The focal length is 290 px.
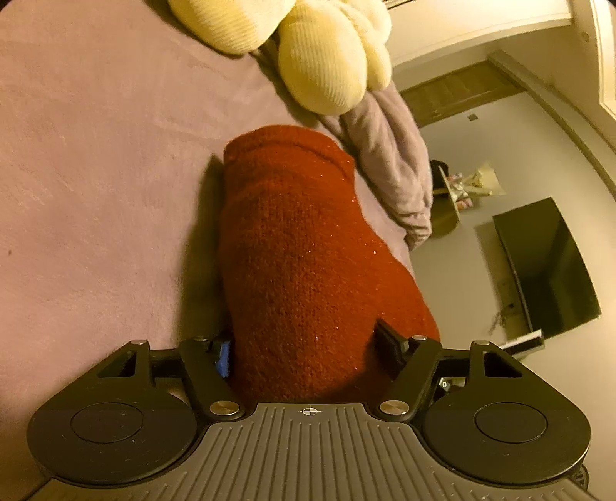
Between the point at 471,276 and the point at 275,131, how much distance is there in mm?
2017

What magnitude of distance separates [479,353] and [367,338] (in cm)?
5.1

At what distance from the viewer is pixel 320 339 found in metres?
0.11

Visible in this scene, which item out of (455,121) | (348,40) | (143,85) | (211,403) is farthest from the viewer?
(455,121)

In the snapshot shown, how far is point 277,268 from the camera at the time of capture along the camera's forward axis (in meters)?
0.12

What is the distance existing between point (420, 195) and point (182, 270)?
593 mm

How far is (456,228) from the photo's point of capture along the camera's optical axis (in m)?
2.02

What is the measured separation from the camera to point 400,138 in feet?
1.80

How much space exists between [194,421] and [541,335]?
67.41 inches

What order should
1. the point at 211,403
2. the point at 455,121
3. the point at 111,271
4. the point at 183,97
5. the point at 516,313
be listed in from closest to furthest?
the point at 211,403, the point at 111,271, the point at 183,97, the point at 516,313, the point at 455,121

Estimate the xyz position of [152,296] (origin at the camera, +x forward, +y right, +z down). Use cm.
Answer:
(12.0, -7.4, 2.0)

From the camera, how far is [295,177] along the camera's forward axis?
15.2 centimetres

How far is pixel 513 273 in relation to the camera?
1547 millimetres

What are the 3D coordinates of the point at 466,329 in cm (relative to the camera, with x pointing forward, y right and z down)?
(165.4, 104.2, 49.6)

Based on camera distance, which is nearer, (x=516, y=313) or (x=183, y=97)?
(x=183, y=97)

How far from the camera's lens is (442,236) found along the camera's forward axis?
207.0cm

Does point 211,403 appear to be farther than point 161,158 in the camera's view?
No

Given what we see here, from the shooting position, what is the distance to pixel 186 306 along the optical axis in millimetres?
136

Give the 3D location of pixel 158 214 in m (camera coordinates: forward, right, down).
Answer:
(0.137, -0.080, -0.021)

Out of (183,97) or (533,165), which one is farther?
(533,165)

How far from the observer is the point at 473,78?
264.4 centimetres

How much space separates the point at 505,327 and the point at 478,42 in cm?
198.9

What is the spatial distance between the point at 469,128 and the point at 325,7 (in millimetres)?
2786
